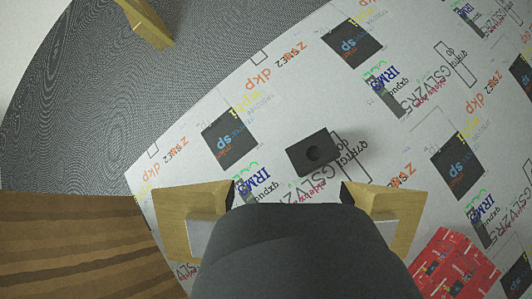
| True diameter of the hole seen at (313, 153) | 2.3 centimeters |
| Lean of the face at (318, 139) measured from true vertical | 90° |
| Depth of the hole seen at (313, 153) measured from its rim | 0.6 centimeters |
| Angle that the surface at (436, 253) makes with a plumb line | 0° |
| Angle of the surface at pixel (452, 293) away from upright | 90° |
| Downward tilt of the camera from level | 72° |
